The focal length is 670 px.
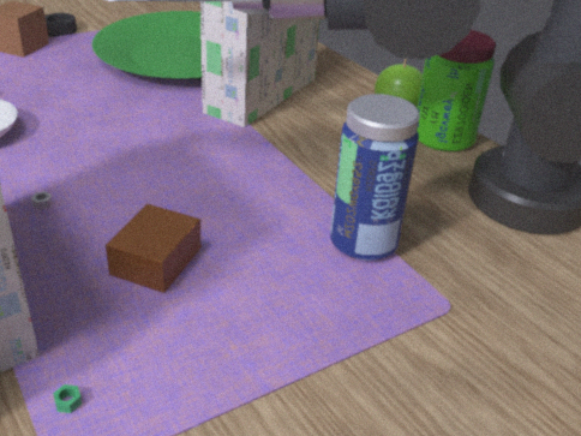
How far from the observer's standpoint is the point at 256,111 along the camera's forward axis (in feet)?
2.53

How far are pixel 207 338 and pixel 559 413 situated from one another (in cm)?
25.1

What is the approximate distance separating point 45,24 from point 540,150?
26.41 inches

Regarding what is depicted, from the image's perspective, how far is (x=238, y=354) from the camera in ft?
1.59

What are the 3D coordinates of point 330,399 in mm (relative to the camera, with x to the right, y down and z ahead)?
(27, 124, 462)

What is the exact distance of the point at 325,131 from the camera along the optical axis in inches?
30.23

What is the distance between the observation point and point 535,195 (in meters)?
0.62

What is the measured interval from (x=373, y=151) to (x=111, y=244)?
218 mm

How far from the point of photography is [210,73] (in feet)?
2.45

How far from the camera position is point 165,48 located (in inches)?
36.33

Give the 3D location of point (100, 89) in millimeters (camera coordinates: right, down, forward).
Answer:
(-235, -159, 819)

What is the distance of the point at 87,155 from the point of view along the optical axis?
693 mm

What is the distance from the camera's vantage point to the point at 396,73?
77.8 centimetres

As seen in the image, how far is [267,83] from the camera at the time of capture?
30.31 inches

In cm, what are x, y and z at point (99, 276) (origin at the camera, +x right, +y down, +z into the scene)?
(-15.6, 4.8, 54.4)

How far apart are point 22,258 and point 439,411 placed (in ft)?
1.16
